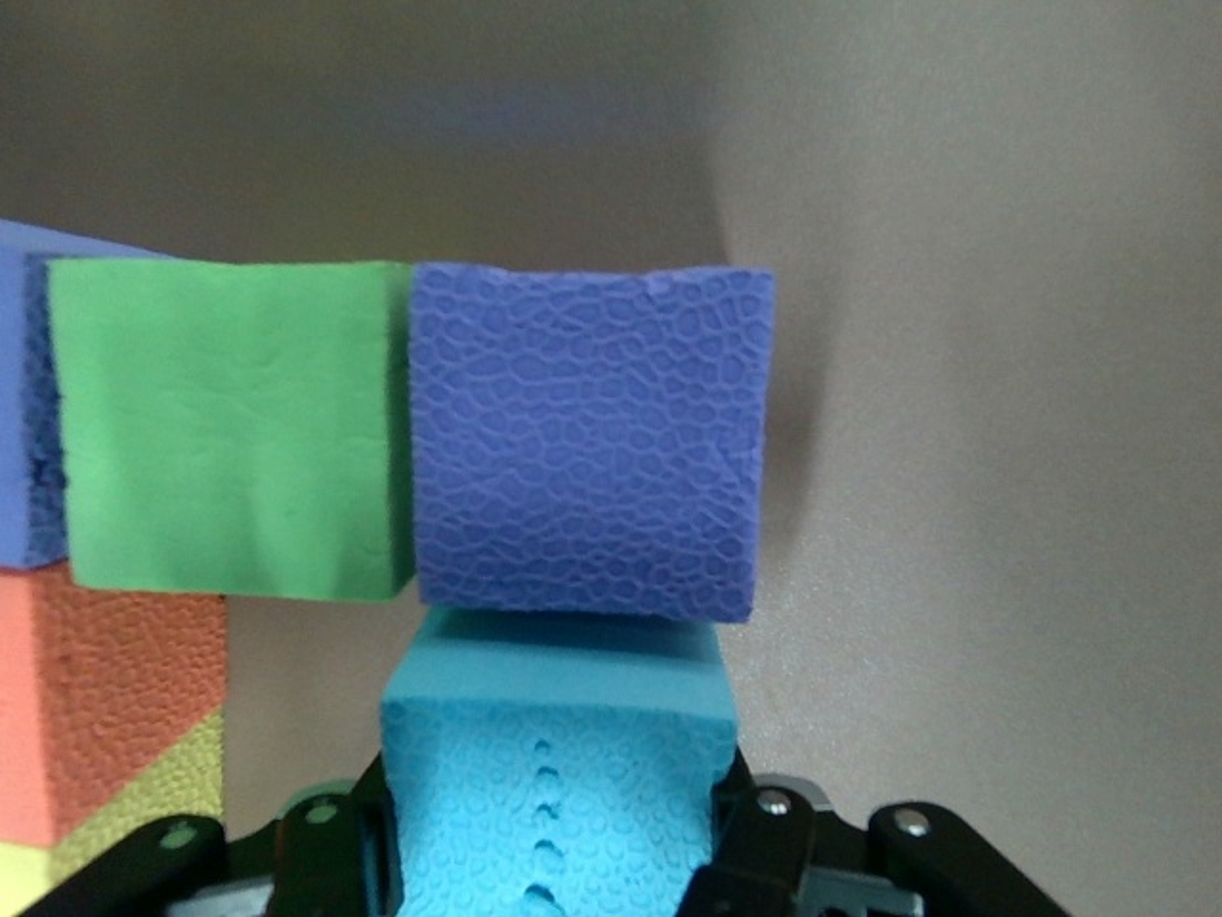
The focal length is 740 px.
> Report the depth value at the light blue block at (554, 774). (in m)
0.121 meters.
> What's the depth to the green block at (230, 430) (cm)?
12.4 centimeters.
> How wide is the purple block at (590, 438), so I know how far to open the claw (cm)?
5.7 centimeters.
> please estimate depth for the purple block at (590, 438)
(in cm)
11.9 centimeters.
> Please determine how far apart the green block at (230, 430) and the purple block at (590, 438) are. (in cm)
6.1 centimeters.
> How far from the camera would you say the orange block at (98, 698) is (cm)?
15.4 centimeters.
